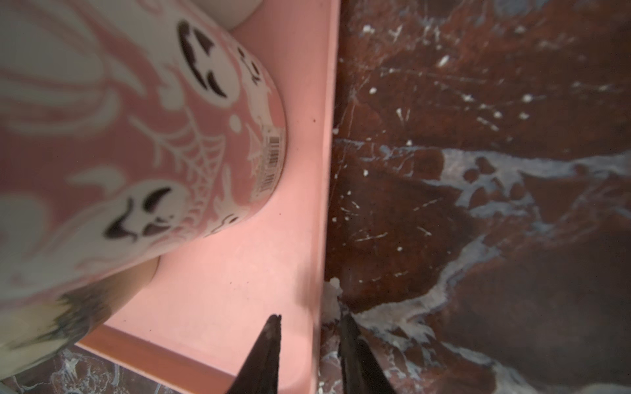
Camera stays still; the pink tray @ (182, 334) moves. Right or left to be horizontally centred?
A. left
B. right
B
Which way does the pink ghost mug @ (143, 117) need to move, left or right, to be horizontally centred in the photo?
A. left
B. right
B
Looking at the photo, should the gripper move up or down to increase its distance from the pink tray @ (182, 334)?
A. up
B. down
A
